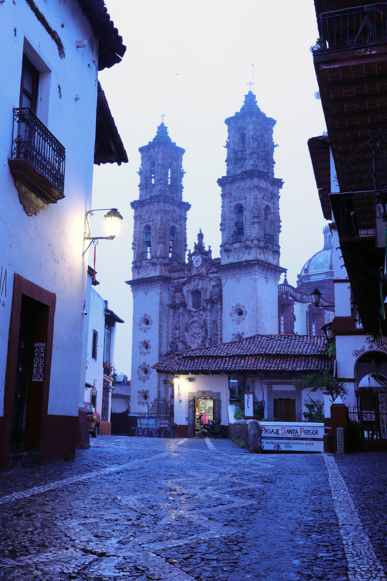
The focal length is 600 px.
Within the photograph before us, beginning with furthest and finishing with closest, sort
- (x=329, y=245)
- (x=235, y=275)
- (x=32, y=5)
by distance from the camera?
(x=329, y=245) > (x=235, y=275) > (x=32, y=5)

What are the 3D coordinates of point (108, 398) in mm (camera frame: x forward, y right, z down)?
(38438, -5479, 6943)

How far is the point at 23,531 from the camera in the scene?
399cm

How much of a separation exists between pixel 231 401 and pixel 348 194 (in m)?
19.4

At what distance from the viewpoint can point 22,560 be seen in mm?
3291

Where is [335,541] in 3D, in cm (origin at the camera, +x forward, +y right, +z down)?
(392, 93, 165)

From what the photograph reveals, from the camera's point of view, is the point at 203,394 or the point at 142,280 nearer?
the point at 203,394

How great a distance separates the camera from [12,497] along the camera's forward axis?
5.44 metres

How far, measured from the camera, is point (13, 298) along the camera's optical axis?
25.7 ft

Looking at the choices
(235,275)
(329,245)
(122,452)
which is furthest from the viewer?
(329,245)

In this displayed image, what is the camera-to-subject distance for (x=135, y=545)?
12.3ft

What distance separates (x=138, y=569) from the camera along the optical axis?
10.6ft

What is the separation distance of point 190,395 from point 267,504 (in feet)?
85.4

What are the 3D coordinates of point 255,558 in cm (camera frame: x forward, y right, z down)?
(347, 36, 155)

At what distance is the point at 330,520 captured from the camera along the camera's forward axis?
473 cm

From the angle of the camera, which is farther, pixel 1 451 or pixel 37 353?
pixel 37 353

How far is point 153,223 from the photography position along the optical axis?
167ft

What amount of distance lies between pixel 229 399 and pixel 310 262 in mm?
41835

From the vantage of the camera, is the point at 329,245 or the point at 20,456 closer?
the point at 20,456

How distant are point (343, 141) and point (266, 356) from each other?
19.6 meters

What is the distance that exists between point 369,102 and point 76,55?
203 inches

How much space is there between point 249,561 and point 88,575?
92 centimetres

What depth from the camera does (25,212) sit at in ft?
27.4
